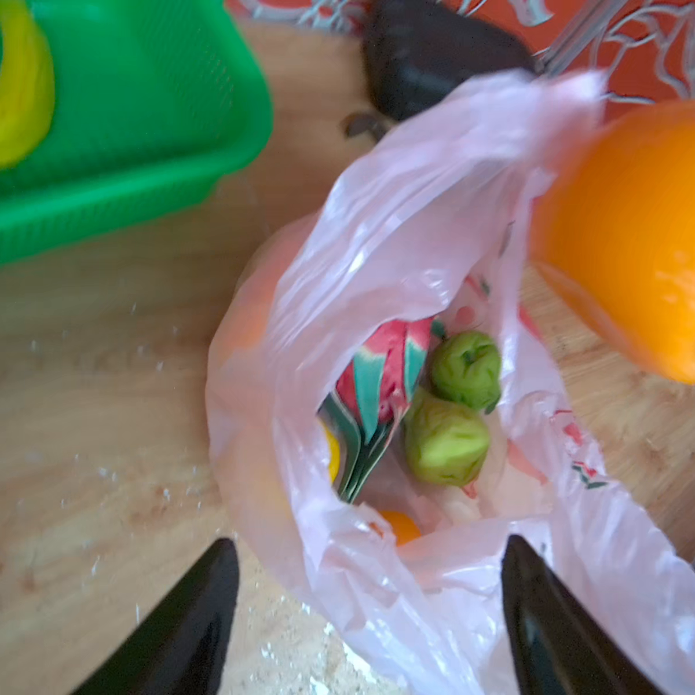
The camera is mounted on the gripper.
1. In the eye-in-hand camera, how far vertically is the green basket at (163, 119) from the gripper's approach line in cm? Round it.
up by 9
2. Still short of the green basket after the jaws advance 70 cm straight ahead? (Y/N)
N
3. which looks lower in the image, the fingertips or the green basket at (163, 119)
the fingertips
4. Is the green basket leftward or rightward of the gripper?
left
